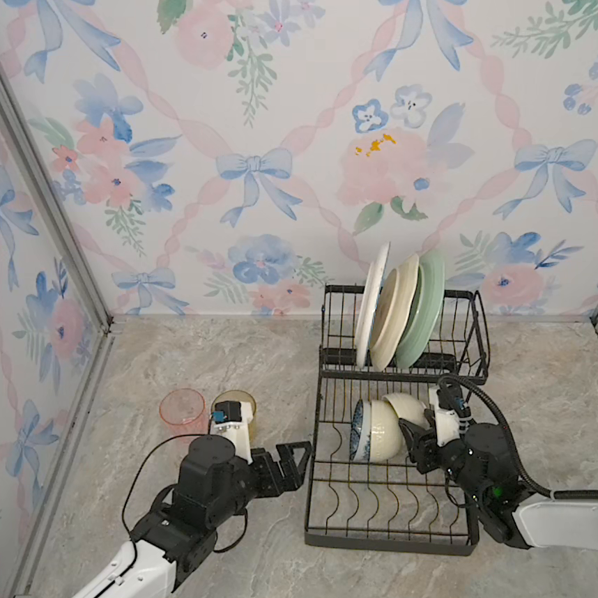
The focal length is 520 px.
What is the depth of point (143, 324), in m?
1.223
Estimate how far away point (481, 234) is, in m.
1.100
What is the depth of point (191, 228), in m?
1.075
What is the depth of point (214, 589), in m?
0.842
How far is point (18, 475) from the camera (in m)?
0.929
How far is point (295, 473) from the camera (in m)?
0.728
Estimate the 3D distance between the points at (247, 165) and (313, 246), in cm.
21.7
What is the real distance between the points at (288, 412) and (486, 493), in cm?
46.0
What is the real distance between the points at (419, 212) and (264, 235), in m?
0.324
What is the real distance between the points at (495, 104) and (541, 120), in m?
0.092
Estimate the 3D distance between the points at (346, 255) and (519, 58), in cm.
47.0
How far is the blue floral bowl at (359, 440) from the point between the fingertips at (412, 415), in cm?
10.3
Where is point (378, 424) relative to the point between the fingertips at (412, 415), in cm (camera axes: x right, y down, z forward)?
-6.2, 1.4, -1.2
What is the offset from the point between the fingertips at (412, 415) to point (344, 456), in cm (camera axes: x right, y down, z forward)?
-11.7, 8.3, 7.3
